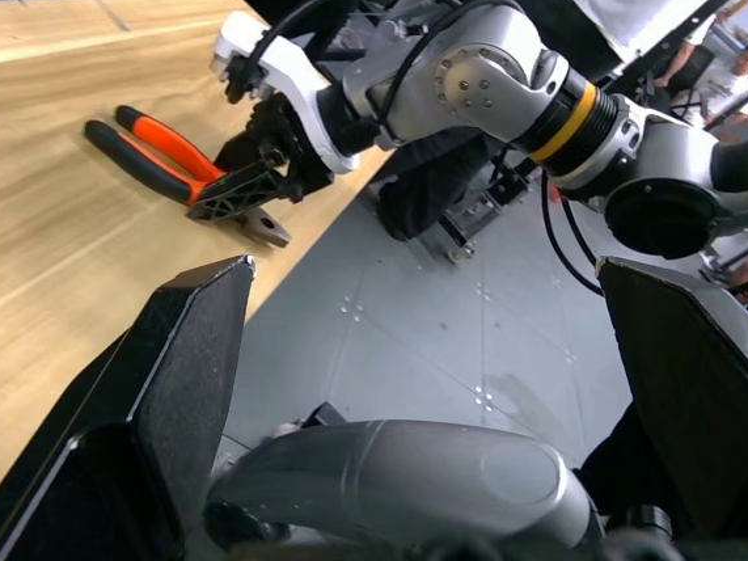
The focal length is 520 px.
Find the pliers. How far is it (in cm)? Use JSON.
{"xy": [206, 188], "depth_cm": 35.1}
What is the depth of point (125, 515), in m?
0.06
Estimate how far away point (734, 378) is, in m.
0.07
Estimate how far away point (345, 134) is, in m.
0.33
